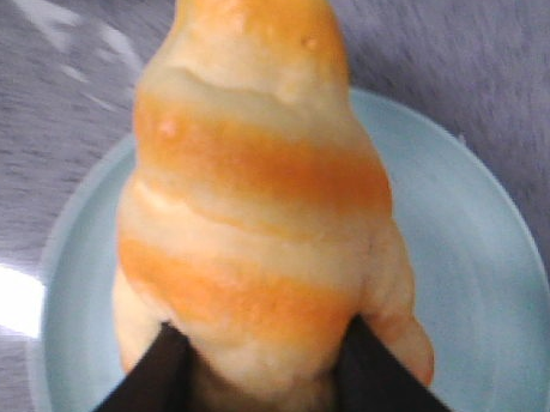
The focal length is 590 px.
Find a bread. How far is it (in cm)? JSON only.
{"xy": [260, 240], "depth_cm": 9.6}
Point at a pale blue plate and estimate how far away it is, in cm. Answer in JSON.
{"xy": [484, 301], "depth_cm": 24.2}
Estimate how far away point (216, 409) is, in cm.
10.1
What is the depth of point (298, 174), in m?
0.10
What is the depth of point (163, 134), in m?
0.10
